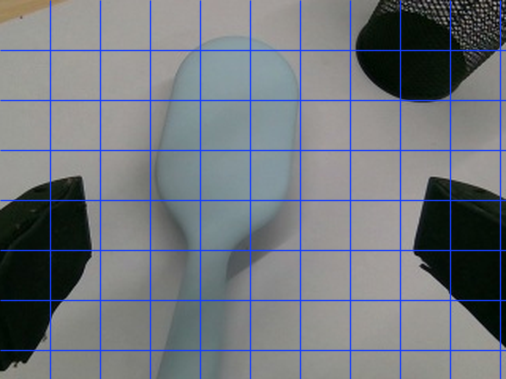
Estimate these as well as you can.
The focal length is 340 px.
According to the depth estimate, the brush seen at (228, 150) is 7.0 inches from the camera.
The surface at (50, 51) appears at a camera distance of 9.2 inches.
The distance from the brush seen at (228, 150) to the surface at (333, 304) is 4.1 inches.
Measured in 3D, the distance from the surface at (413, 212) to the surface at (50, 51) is 10.7 inches.
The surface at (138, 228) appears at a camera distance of 7.7 inches.
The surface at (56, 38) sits 9.4 inches from the camera.
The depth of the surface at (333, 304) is 7.7 inches.
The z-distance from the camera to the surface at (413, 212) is 8.8 inches.
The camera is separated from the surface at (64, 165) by 8.0 inches.
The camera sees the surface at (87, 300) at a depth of 7.0 inches.
